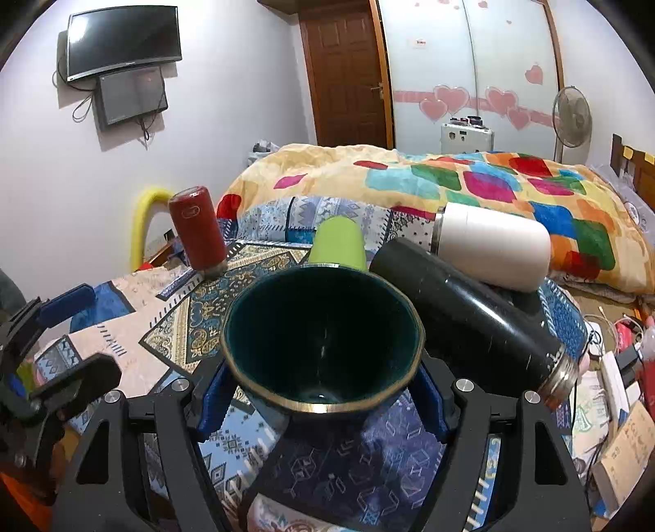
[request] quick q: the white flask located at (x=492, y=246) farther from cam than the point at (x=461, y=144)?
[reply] no
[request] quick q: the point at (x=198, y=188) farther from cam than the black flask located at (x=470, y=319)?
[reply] yes
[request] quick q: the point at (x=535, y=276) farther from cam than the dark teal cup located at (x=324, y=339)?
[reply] yes
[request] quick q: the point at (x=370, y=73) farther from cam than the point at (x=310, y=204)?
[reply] yes
